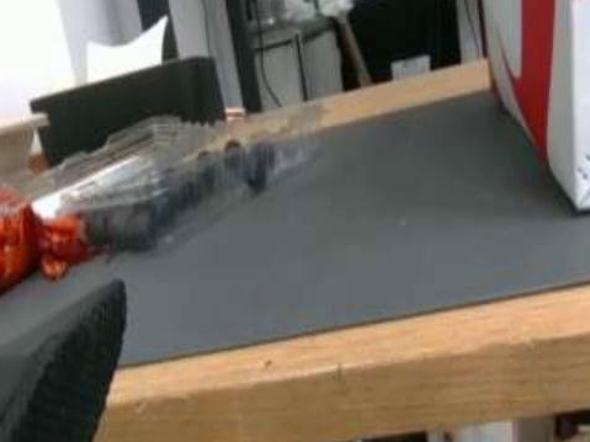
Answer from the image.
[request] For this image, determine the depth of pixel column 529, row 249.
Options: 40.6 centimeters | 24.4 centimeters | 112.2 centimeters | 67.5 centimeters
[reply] 24.4 centimeters
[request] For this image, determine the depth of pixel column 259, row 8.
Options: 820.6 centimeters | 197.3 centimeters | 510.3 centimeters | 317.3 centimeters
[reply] 197.3 centimeters
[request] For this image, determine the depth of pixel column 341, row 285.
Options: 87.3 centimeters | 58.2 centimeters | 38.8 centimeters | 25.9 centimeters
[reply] 25.9 centimeters
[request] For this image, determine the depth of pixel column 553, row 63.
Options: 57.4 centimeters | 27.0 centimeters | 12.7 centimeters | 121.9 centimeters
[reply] 27.0 centimeters
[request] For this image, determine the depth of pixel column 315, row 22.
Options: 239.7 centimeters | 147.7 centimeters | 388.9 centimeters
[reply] 239.7 centimeters
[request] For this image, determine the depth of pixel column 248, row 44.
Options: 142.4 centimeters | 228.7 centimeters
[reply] 142.4 centimeters
